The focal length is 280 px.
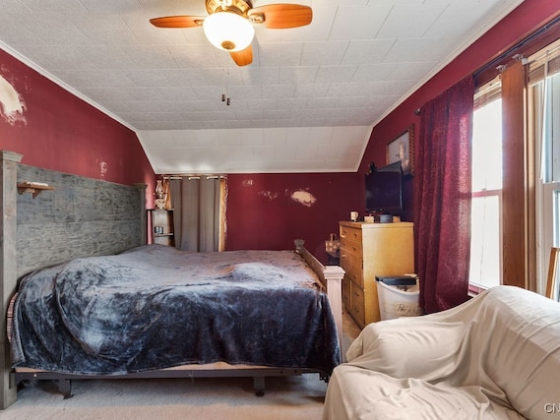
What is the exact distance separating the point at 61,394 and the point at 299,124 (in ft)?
11.9

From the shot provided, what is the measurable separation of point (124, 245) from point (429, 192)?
3284mm

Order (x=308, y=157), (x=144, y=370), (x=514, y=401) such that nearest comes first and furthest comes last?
(x=514, y=401) < (x=144, y=370) < (x=308, y=157)

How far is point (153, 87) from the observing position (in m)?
2.60

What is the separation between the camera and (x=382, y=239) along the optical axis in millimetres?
2814

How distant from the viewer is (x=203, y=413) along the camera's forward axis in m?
1.72

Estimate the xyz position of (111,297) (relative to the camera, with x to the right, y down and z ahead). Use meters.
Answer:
(-1.15, 0.60, 1.84)

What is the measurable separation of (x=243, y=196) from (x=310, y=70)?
2.77 meters

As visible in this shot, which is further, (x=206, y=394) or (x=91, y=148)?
(x=91, y=148)

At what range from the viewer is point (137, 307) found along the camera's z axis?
1820 mm

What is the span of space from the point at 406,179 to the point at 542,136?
148cm

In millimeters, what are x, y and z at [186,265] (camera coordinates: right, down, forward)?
(-998, 586, 2888)

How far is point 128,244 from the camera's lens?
3.32m

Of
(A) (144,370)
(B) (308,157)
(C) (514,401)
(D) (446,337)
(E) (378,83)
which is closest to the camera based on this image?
(C) (514,401)

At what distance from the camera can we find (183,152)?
4.33 meters

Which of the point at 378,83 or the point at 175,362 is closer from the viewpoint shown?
the point at 175,362

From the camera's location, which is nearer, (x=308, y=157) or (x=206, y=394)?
(x=206, y=394)

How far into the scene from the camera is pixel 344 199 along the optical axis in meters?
4.86

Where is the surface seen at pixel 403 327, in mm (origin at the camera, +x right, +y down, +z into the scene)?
(639, 612, 1472)

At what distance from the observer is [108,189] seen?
9.80ft

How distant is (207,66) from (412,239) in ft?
8.23

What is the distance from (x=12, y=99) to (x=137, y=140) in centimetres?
205

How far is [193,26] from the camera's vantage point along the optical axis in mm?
1468
